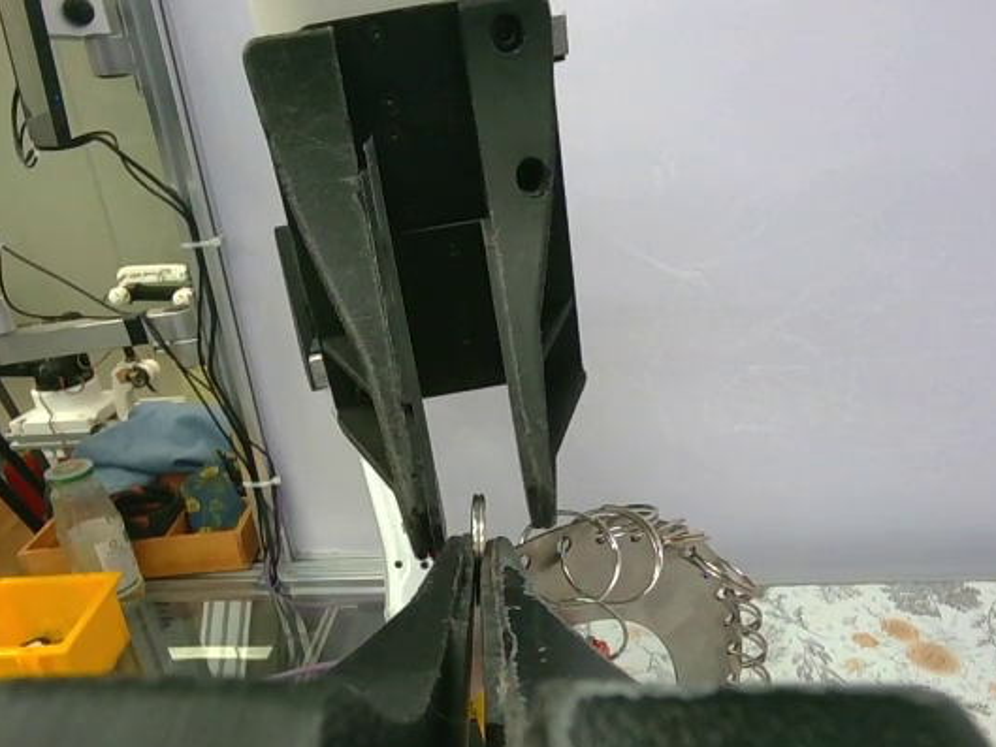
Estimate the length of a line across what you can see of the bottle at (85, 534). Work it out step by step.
Physical size ≈ 6.6 cm
Edges: (60, 544), (122, 522)
Size in the image = √((122 - 60)² + (544 - 522)²) = 66 px
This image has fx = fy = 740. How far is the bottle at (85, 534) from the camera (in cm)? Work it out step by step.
Distance = focal length · physical size / size in the image = 740 · 6.6 / 66 = 74.0 cm
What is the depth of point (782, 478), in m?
0.781
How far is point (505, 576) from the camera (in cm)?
11.9
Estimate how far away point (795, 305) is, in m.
0.703
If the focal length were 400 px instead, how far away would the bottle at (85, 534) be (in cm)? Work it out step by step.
Distance = focal length · physical size / size in the image = 400 · 6.6 / 66 = 40.0 cm
